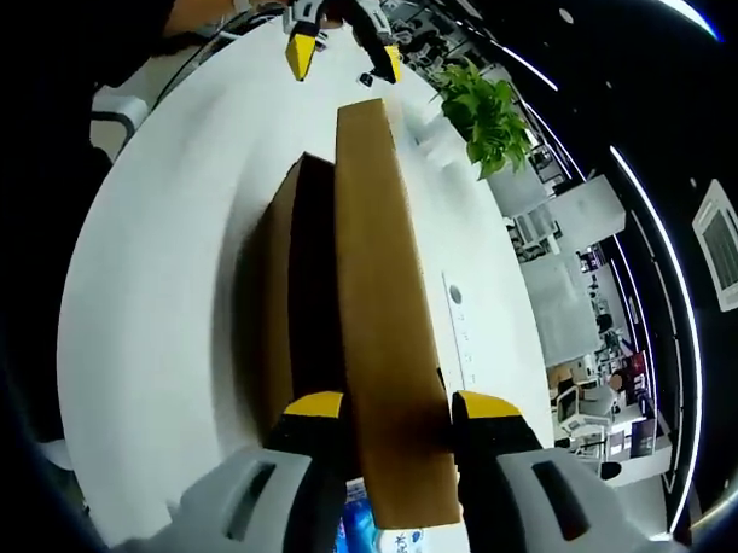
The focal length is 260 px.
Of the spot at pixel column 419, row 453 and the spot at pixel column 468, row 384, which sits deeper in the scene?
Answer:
The spot at pixel column 468, row 384.
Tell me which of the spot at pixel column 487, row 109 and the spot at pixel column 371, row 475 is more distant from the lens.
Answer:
That's the spot at pixel column 487, row 109.
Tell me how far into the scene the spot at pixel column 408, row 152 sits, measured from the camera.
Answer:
Depth: 24.3 inches.
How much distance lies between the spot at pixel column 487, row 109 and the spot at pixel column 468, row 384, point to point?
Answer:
That's roughly 25.5 inches.
